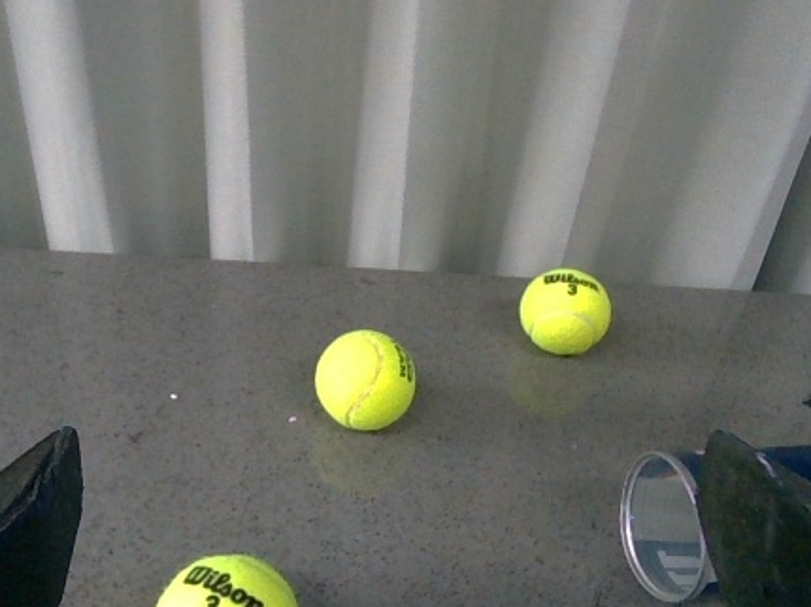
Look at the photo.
### Say someone nudges the yellow ball at 564,302 straight toward the middle of the picture. Would it slide right or left?
Options: left | right
left

### To tow the yellow ball at 564,302 toward the nearer side edge of the picture, do you pull it right?
Options: yes | no
yes

